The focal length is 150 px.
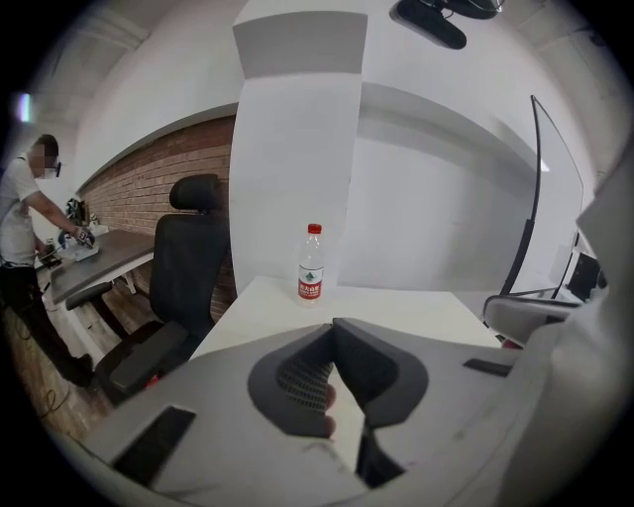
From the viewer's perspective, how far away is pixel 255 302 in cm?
38.5

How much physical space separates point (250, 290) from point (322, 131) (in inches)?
20.67

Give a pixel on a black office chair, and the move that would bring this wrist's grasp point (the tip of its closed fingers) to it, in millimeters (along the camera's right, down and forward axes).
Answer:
(187, 267), offset (-597, 19, 413)

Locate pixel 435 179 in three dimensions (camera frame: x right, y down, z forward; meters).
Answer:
(0.502, -0.320, 0.535)

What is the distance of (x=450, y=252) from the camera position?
0.639 m

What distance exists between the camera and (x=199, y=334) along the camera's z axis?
47.0cm

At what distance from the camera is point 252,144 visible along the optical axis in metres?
0.388

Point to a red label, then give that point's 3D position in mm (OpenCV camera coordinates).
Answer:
(309, 291), at (-32, 101, 366)

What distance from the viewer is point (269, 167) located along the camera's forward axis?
41.1 centimetres

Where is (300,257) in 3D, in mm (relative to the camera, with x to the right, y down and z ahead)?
(-52, 16, 355)

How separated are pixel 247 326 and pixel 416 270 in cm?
75.8

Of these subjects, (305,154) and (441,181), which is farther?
(441,181)

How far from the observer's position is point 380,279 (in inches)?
27.88

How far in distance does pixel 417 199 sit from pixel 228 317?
79.9cm

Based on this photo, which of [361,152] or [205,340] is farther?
[361,152]

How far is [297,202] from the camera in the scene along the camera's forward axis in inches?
17.31

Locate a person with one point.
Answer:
[20,228]

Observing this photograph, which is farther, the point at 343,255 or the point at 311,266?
the point at 343,255

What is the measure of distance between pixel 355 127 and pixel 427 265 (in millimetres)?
696

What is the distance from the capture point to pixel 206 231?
1.841 ft
